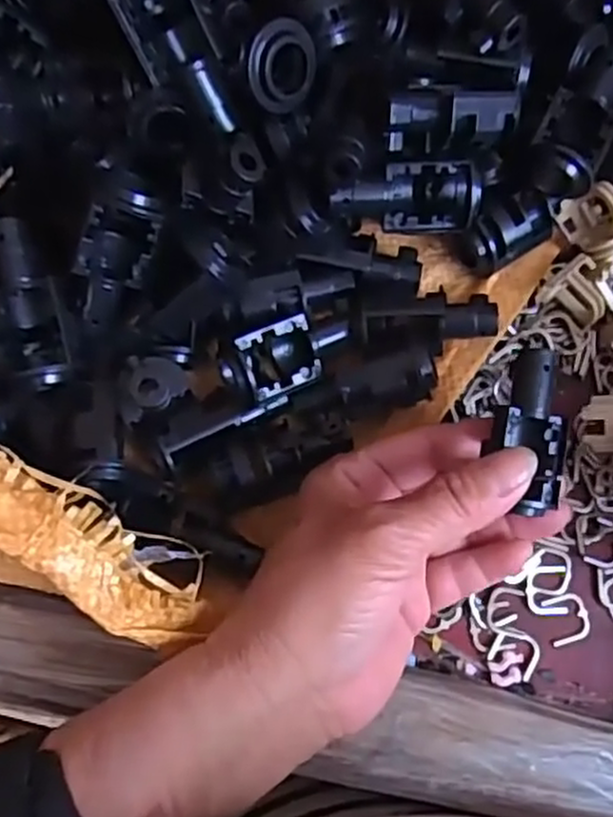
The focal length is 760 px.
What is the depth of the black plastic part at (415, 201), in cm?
27.0
